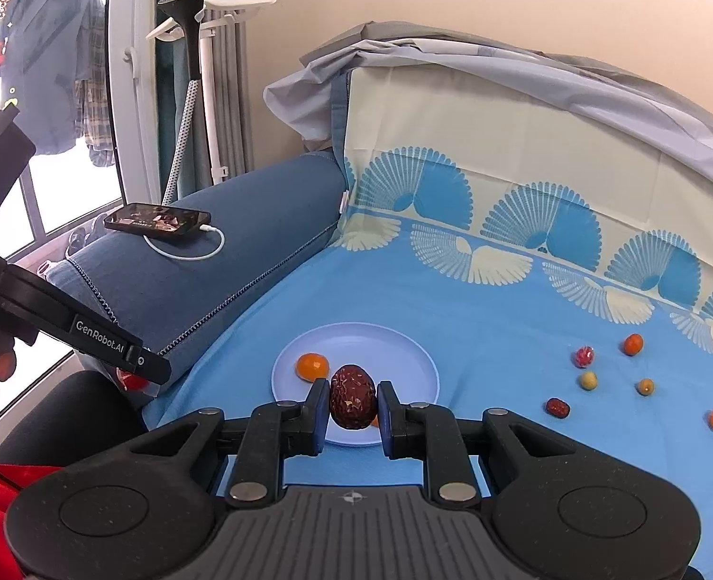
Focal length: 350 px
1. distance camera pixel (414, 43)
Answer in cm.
65
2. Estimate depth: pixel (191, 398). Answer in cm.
37
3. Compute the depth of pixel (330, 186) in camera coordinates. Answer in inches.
29
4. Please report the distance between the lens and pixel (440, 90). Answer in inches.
26
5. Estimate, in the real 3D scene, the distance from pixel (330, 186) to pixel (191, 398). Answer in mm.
521
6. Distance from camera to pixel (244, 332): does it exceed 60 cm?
No
